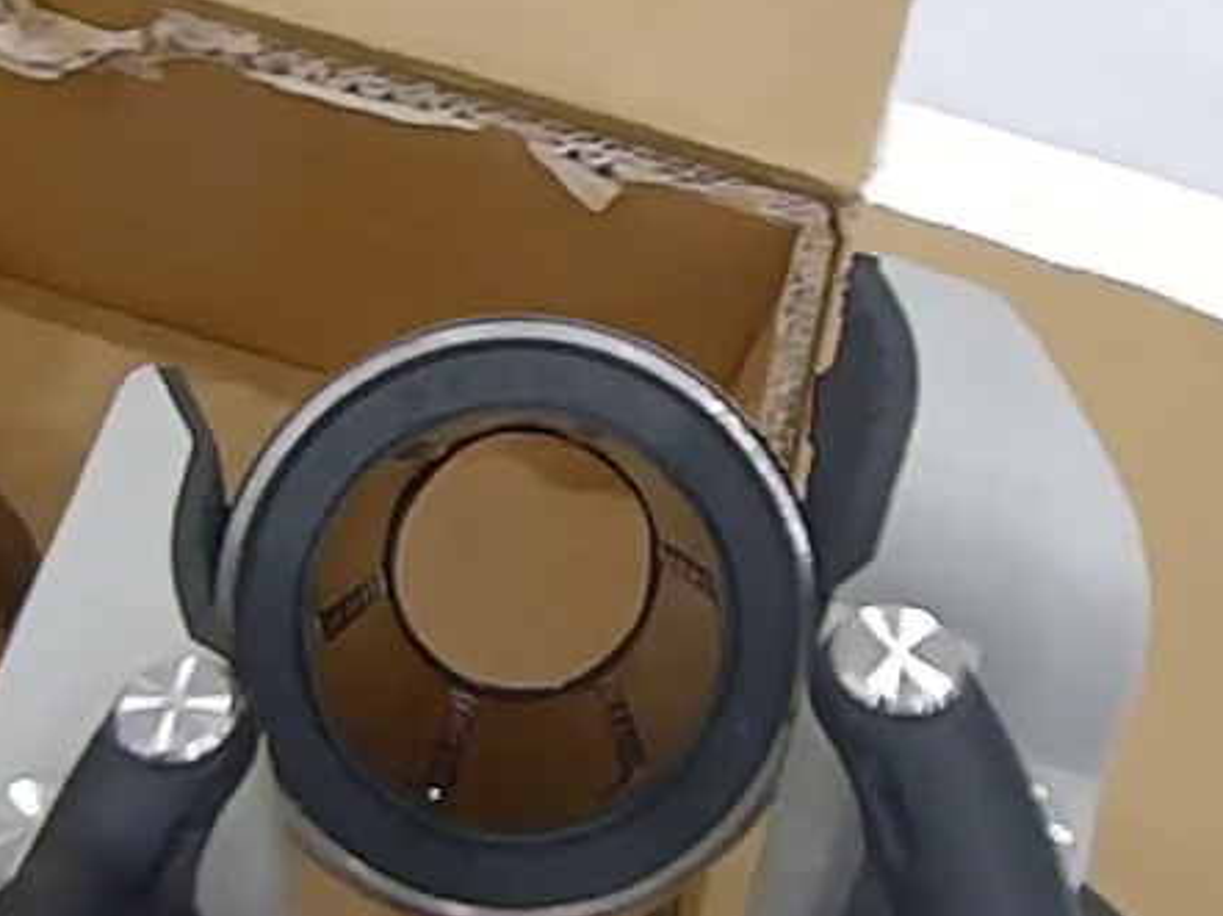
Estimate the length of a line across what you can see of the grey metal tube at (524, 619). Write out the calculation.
Actual size ≈ 4.9 cm
Edge pixels: (409, 336), (642, 907)
Size in the image = sqrt((642 - 409)^2 + (907 - 336)^2) = 617 px
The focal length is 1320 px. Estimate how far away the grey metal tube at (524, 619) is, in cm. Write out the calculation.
Distance from the camera = focal length * actual size / size in the image = 1320 * 4.9 / 617 = 10.5 cm
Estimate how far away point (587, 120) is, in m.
0.263
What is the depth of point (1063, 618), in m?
0.086
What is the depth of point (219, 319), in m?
0.387
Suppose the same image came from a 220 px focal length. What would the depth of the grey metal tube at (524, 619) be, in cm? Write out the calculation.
Distance from the camera = focal length * actual size / size in the image = 220 * 4.9 / 617 = 1.7 cm
